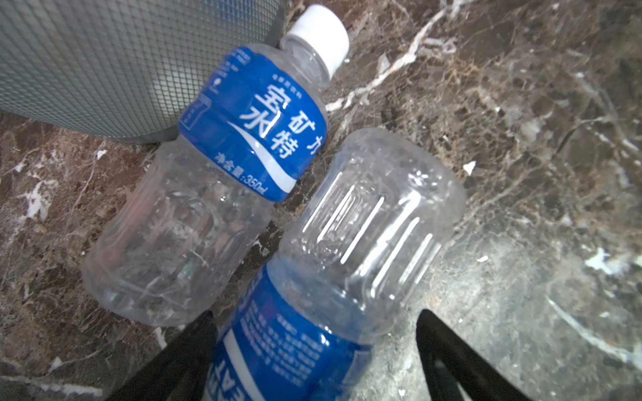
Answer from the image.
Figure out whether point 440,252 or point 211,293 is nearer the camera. point 211,293
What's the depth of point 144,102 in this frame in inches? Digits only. 4.8
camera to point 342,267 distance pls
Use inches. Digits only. 3.3
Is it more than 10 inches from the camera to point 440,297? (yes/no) No
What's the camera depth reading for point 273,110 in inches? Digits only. 3.7
